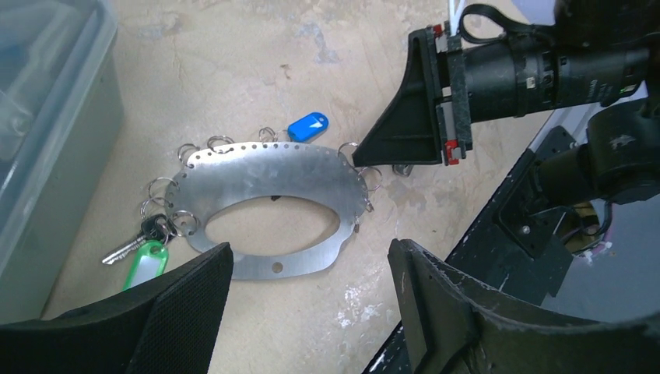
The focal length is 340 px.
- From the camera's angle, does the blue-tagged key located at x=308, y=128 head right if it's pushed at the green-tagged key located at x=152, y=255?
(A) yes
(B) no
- (B)
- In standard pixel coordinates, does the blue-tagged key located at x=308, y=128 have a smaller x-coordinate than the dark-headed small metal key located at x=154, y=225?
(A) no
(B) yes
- (A)
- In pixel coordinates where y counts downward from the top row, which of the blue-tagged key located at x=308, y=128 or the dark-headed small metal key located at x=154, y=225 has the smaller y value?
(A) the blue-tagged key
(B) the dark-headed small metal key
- (A)
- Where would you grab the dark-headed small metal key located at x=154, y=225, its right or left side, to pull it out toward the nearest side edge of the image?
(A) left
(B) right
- (A)
